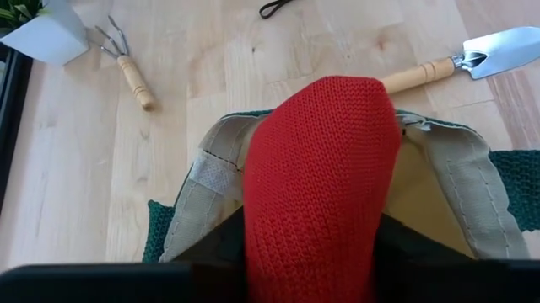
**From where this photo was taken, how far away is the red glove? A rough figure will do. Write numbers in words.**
Seven centimetres

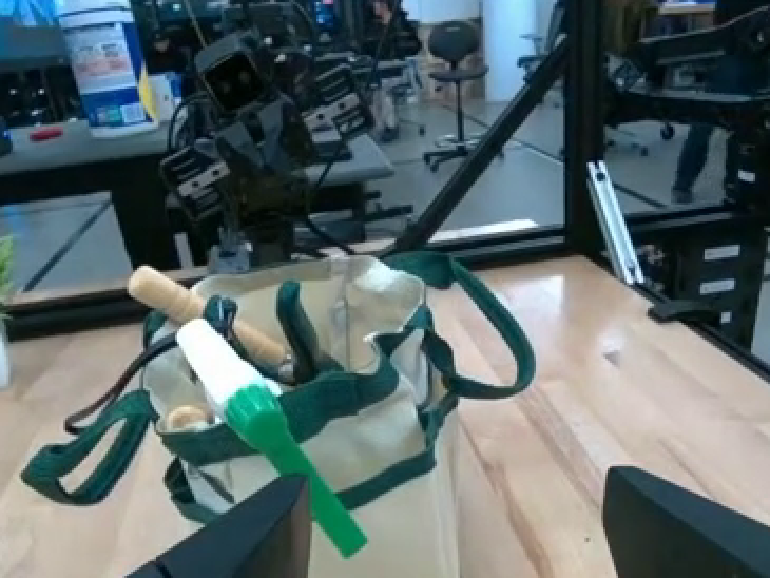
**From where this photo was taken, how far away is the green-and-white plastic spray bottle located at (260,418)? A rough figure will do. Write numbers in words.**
Twenty centimetres

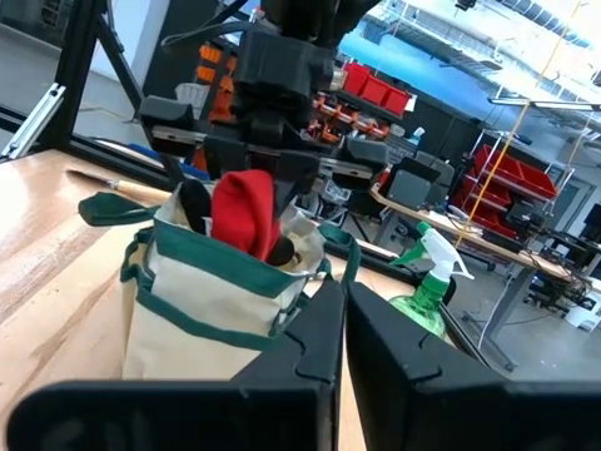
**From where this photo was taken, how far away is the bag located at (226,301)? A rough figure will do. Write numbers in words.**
Twenty-five centimetres

